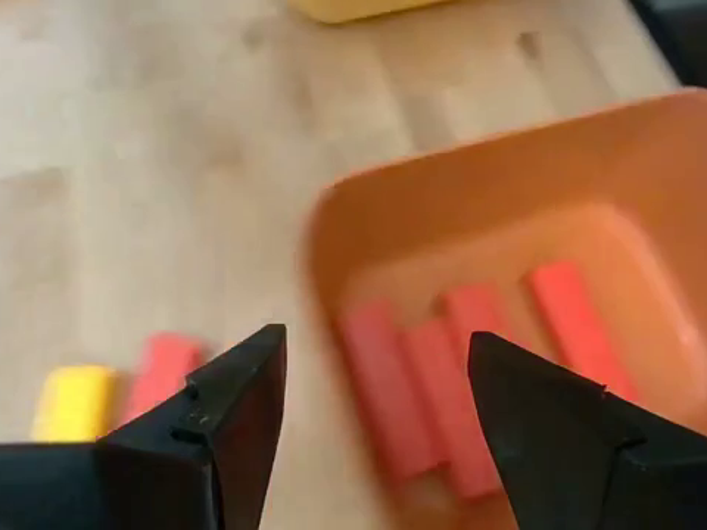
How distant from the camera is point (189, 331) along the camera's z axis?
0.728ft

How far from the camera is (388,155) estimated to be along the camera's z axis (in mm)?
266

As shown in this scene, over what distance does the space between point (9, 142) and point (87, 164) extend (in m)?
0.044

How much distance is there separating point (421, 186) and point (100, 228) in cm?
15.9

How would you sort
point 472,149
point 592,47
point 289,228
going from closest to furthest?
point 472,149 < point 289,228 < point 592,47

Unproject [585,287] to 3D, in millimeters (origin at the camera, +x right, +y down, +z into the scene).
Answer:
(112, 11, 230)

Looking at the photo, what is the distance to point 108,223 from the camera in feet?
0.778

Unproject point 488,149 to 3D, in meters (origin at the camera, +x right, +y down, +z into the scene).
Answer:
(0.057, -0.049, 0.204)

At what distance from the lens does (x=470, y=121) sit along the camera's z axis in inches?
11.02

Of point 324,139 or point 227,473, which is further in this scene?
point 324,139

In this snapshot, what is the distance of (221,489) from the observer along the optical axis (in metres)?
0.063

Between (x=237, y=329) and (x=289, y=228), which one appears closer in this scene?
(x=237, y=329)

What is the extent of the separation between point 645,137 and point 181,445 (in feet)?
0.830

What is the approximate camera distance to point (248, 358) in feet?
0.283

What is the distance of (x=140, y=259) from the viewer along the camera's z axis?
0.232 metres

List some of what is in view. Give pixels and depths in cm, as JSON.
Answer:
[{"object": "yellow block", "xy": [74, 404], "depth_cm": 19.3}]

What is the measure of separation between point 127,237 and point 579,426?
225mm

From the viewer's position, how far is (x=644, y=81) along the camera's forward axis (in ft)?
0.996
